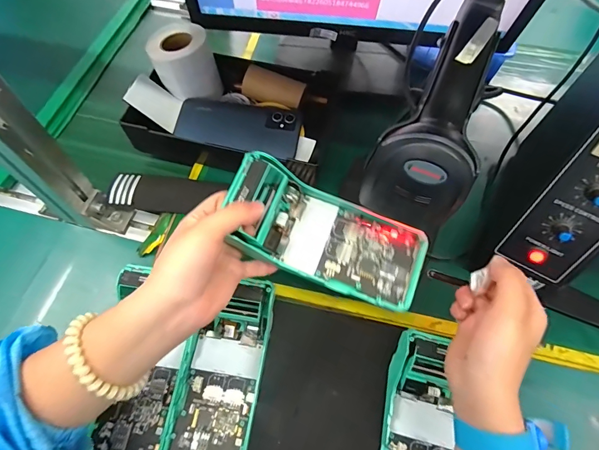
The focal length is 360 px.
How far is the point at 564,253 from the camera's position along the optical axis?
332mm

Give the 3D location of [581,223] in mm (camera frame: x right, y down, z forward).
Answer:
(242, -1, 316)

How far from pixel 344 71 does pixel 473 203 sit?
0.288m

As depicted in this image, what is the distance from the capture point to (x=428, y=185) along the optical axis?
23.6 cm

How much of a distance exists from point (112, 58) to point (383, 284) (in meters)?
0.573

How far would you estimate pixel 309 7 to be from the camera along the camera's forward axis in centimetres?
46.2

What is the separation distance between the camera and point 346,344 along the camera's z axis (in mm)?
399

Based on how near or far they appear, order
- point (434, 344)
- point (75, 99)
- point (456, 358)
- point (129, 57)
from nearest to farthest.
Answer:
point (456, 358) → point (434, 344) → point (75, 99) → point (129, 57)

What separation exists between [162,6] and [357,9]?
1.398 feet

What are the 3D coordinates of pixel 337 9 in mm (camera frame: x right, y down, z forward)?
(48, -278, 459)

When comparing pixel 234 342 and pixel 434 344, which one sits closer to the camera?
pixel 434 344

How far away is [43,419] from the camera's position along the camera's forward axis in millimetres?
238

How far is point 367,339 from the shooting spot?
15.83 inches

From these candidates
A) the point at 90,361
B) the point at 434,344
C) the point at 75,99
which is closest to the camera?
the point at 90,361

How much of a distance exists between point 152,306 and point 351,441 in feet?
0.767

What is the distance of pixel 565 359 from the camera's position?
0.378m

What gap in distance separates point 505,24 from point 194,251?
0.470m

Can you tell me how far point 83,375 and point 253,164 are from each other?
18.9cm

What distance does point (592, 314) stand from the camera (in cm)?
38.7

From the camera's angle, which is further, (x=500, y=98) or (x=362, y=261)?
(x=500, y=98)

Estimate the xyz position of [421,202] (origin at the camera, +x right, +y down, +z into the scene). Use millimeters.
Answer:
(83, -15, 247)

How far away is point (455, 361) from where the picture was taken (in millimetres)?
282

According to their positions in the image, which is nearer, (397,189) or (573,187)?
(397,189)
